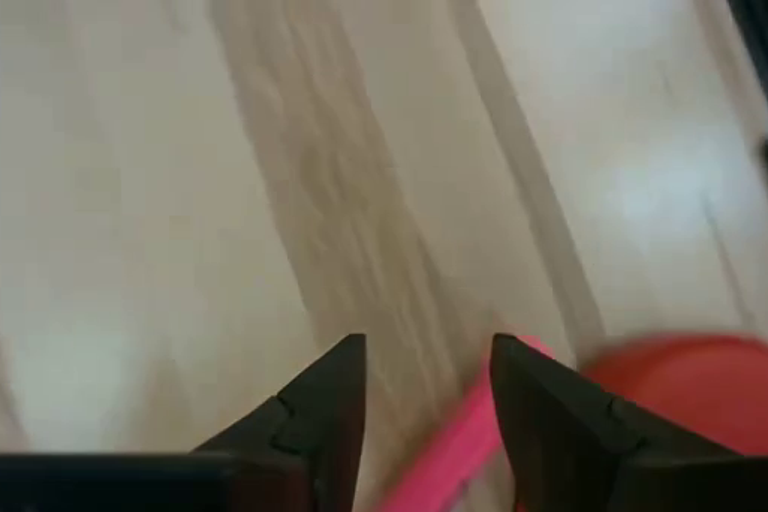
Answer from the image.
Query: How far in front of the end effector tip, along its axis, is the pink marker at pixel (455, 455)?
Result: 3.3 centimetres
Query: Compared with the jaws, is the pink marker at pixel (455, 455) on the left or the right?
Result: right
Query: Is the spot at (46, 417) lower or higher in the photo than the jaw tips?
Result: lower
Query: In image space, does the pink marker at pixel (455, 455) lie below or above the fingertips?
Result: below
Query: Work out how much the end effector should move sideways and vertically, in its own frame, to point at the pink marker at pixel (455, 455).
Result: right by 1.2 centimetres, then down by 5.5 centimetres
